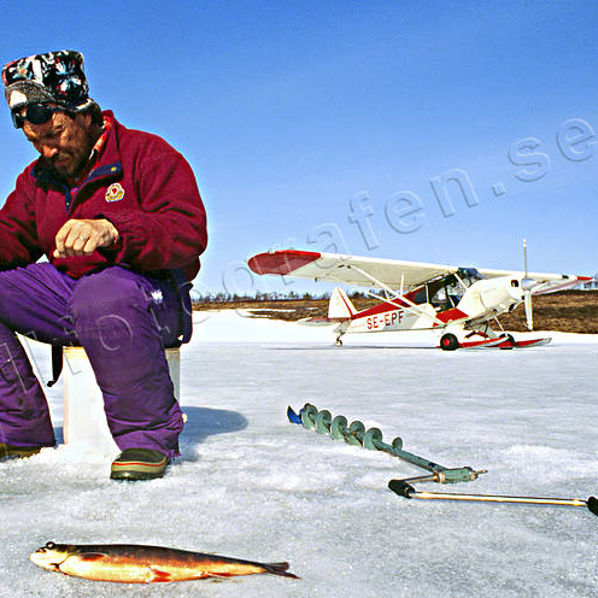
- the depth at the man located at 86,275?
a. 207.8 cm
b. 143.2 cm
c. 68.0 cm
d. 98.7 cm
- a.
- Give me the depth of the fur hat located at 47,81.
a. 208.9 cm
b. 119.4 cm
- a.
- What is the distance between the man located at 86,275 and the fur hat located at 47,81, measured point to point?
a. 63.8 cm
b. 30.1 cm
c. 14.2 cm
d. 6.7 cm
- a.
